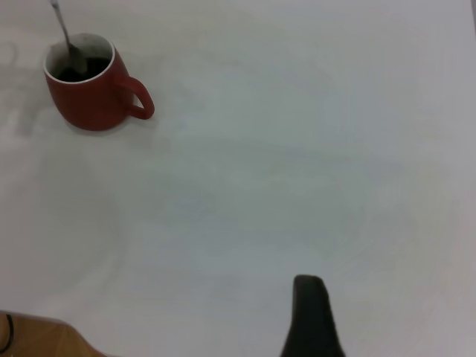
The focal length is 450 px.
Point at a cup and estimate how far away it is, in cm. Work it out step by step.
Position in the image: (85, 85)
Edge pixels: (60, 112), (123, 64)
Span in pixels = √((123 - 60)² + (112 - 64)²) = 79 px
True span ≈ 9.5 cm
Depth = focal length · true span / span in pixels = 450 · 9.5 / 79 = 54.1 cm
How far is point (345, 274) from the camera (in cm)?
47.8
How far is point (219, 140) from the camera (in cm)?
56.1
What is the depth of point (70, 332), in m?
0.453
